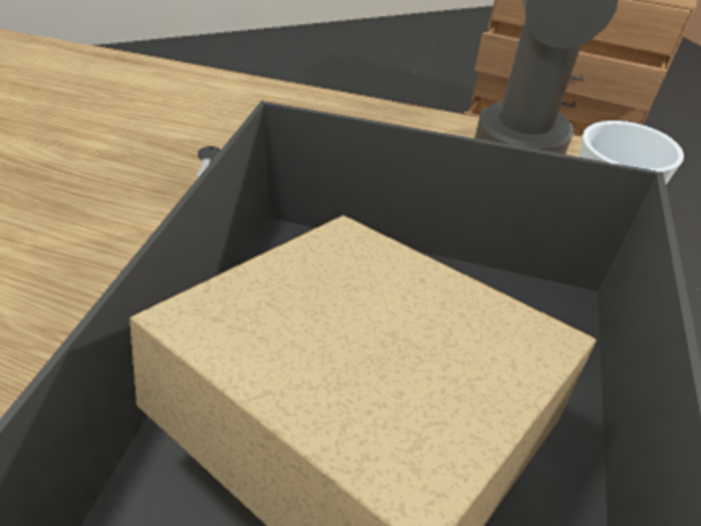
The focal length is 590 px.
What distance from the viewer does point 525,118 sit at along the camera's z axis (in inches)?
23.94

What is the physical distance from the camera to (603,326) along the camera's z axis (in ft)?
1.517

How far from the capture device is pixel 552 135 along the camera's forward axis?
0.619 metres

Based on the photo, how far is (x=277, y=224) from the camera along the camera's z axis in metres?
0.539

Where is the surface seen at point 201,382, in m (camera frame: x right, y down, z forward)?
(-0.067, 0.054, 0.259)

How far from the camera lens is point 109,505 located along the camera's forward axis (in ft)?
1.118

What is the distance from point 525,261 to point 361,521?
1.078ft

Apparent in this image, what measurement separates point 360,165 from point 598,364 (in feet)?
0.769

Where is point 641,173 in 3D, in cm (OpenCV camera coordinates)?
(20.2, -6.2, 42.3)

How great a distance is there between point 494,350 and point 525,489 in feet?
0.402

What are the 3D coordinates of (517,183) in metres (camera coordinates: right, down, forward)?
(0.126, -0.060, 0.454)

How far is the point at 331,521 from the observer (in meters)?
0.233

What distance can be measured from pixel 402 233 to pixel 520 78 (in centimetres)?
21.2

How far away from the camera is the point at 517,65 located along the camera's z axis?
589 mm

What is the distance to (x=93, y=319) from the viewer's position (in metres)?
0.295

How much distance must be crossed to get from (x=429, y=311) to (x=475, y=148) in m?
0.173

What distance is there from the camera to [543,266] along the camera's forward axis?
19.62 inches
